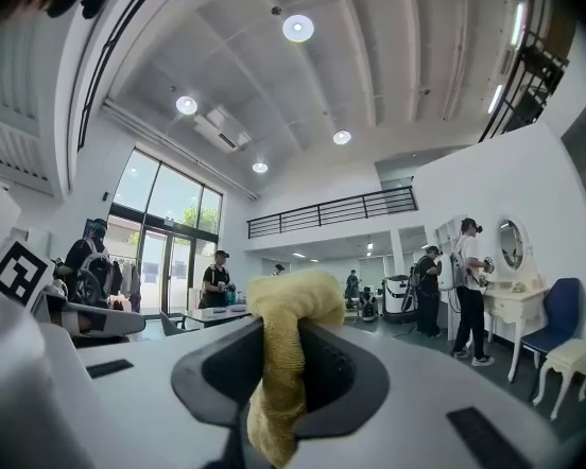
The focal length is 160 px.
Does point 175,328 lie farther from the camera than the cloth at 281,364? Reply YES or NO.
YES
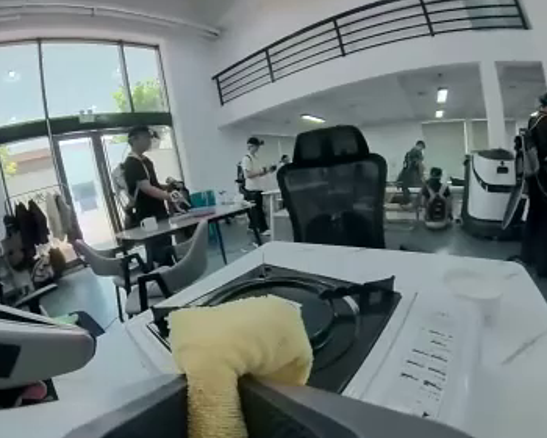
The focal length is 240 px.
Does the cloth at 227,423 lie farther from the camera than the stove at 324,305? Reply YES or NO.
NO
